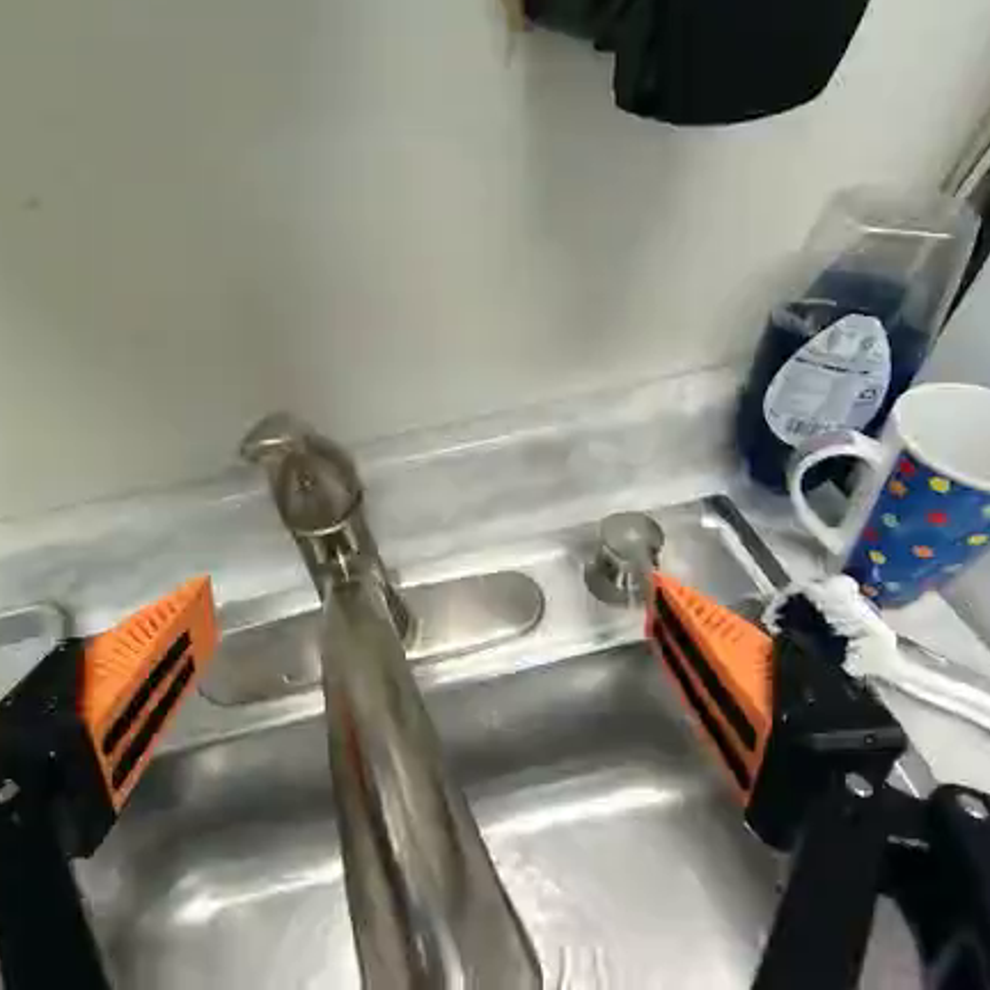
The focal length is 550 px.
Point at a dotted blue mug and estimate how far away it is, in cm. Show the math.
Pixel: (956, 507)
Opposite edges: (892, 412), (985, 551)
Span in pixels = sqrt((985 - 892)^2 + (551 - 412)^2) = 167 px
True span: about 9.7 cm
Depth = focal length * true span / span in pixels = 550 * 9.7 / 167 = 31.9 cm
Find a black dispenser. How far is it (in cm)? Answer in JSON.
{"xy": [750, 5], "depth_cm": 18.3}
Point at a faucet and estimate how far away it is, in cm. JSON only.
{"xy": [374, 741], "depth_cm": 17.3}
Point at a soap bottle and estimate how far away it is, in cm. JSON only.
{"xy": [839, 360], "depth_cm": 34.1}
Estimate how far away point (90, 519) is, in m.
0.41
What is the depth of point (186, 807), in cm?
41.4
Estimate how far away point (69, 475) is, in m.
0.39
